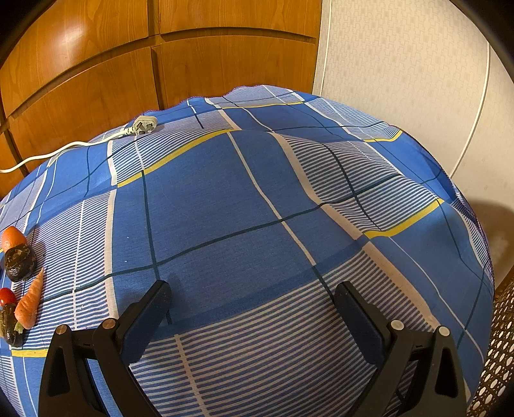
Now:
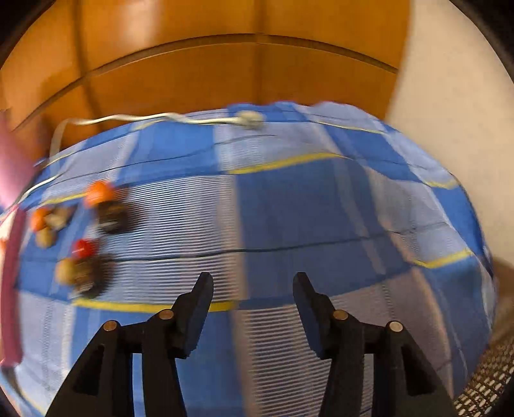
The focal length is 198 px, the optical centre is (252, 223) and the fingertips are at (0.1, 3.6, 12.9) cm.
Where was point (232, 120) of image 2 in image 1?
[127, 131]
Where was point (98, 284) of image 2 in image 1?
[19, 332]
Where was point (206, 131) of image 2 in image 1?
[102, 149]
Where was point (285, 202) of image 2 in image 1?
[170, 202]
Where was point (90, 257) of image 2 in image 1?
[5, 306]
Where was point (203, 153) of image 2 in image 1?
[96, 173]
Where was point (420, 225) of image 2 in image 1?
[363, 187]
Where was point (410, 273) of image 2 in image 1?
[363, 250]
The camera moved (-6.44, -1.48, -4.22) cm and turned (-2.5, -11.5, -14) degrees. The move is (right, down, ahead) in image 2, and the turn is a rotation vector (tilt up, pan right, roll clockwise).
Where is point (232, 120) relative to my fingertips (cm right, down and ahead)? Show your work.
In image 1: (127, 131)
Lens distortion: too large to triangulate
Estimated depth ≈ 29.1 cm
Right of the camera ≈ -3.3 cm
Down from the camera ≈ -16.9 cm
From the fingertips = (right, down, depth) - fingertips = (-3.3, -16.9, 29.1) - (0.1, 3.6, 12.9) = (-3.4, -20.5, 16.2) cm
Between the fingers? no
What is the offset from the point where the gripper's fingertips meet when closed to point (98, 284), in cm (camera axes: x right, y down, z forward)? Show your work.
In image 1: (19, 332)
Lens distortion: too large to triangulate
Estimated depth ≈ 14.0 cm
Right of the camera ≈ -14.8 cm
Down from the camera ≈ 5.8 cm
From the fingertips = (right, down, depth) - fingertips = (-14.8, 5.8, 14.0) - (0.1, 3.6, 12.9) = (-14.9, 2.2, 1.1) cm
Between the fingers? no
